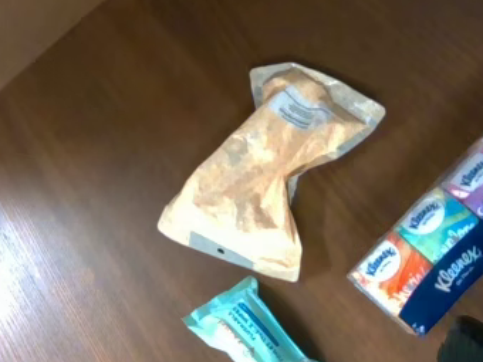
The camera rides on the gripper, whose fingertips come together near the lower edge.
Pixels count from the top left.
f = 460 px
For alignment with the teal packet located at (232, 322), the direction of travel is right.
The approach depth from the fingertips to the tan pouch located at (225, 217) is about 31.7 centimeters.
The axial distance from the jaws to the teal packet is 24.1 centimeters.
